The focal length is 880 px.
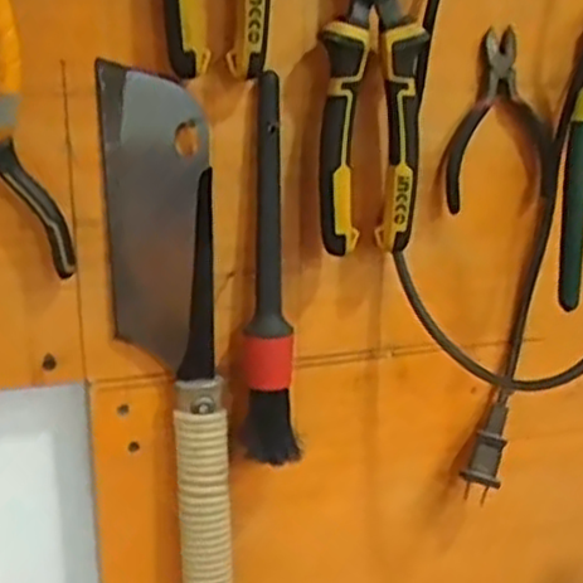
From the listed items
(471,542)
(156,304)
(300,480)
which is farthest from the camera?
(471,542)

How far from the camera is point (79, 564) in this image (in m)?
0.587

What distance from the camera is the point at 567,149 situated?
1.751 ft

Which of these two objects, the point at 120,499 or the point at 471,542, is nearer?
the point at 120,499

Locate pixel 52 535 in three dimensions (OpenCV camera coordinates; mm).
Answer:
(-157, 160, 571)

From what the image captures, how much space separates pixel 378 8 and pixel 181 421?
0.262m

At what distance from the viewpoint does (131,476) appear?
54.4 centimetres

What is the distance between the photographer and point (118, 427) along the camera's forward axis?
0.532 meters

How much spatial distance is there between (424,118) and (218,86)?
0.421ft

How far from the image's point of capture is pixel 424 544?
64.4 cm

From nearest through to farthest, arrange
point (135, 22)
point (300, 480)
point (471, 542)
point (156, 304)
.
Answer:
point (135, 22)
point (156, 304)
point (300, 480)
point (471, 542)

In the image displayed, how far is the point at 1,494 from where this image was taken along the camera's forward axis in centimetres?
54.8

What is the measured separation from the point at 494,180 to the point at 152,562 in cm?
32.9

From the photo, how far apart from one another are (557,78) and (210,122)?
0.722 feet

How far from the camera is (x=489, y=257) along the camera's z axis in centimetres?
58.1

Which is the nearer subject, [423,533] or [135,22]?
[135,22]

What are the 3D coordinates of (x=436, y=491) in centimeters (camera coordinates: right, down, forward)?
(10.4, 14.4, 63.0)

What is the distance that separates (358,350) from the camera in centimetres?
56.4

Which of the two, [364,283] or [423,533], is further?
[423,533]

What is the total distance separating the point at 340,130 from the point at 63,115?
150 millimetres

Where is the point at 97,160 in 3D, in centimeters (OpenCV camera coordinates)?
(-10.5, -7.1, 47.5)

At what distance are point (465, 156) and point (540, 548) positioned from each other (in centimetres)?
31.7

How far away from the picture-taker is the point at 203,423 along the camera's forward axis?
0.523 metres
